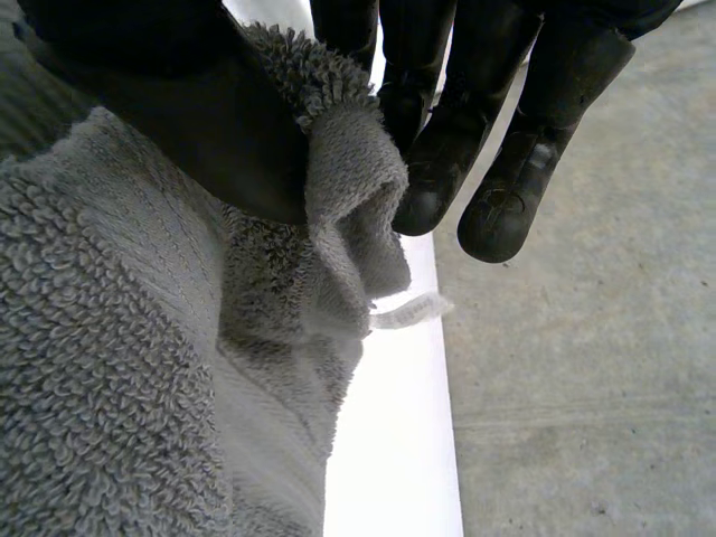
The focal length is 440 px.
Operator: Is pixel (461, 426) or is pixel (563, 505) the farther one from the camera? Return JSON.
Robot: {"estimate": "pixel (461, 426)"}
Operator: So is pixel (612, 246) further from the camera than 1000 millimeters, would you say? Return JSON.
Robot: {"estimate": false}
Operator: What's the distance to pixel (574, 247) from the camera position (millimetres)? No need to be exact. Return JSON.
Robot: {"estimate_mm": 600}
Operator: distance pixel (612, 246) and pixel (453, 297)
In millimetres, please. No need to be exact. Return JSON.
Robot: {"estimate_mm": 219}
